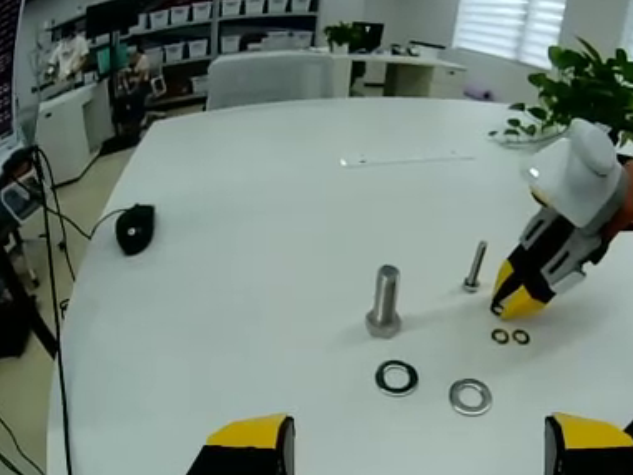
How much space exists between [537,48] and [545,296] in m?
3.345

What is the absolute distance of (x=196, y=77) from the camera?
409.1cm

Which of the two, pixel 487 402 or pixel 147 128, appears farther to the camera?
pixel 147 128

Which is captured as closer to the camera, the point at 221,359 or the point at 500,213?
the point at 221,359

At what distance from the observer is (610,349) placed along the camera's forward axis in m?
0.260

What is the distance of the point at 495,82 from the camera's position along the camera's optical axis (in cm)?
300.3

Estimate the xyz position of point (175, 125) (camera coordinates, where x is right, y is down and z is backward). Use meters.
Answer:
(-0.441, -0.334, -0.970)

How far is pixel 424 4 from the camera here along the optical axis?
3.981 metres

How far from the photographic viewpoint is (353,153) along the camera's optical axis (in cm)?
70.1

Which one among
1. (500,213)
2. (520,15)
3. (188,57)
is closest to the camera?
(500,213)

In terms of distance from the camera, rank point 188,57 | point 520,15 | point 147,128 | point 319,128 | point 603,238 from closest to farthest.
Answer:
point 603,238, point 319,128, point 520,15, point 147,128, point 188,57

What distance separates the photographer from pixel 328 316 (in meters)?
0.335

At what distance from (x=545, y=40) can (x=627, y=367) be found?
10.878ft

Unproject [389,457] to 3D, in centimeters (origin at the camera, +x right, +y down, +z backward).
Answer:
(4.4, 15.6, -21.2)

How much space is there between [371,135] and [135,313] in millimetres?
648

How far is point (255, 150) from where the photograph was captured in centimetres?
73.2

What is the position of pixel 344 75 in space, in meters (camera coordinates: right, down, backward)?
(0.171, -1.357, -2.740)

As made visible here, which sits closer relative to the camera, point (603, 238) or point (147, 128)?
point (603, 238)

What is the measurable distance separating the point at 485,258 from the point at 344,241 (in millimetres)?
179

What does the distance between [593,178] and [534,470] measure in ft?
0.746

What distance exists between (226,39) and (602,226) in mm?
4757

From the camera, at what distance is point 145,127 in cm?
356.6

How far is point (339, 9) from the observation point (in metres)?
4.011
